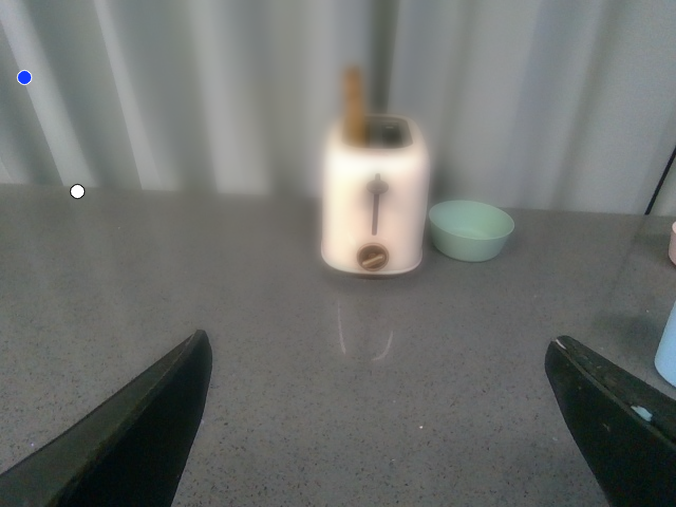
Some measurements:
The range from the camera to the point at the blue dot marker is 695 mm.
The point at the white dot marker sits 814 mm from the camera.
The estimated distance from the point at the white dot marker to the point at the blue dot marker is 208 mm.
